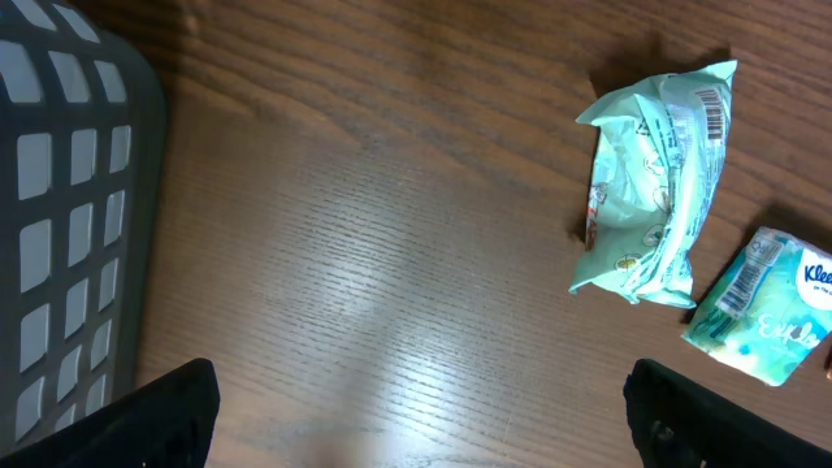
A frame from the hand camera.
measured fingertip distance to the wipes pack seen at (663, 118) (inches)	6
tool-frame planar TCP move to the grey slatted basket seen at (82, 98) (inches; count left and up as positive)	(5, 2)
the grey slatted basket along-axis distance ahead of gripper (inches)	4
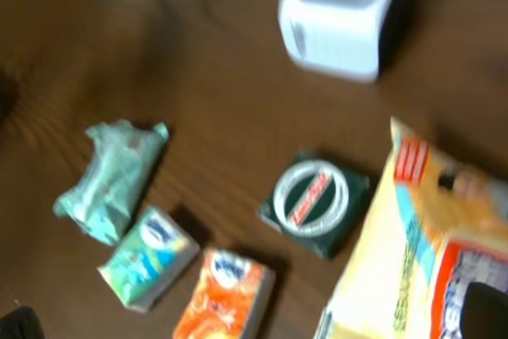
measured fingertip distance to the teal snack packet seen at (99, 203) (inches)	12
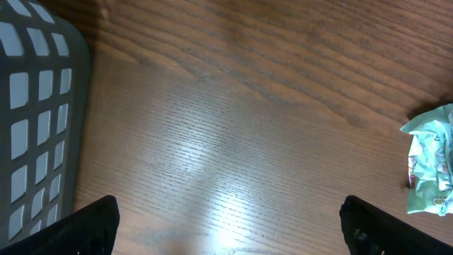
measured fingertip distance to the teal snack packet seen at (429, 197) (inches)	10
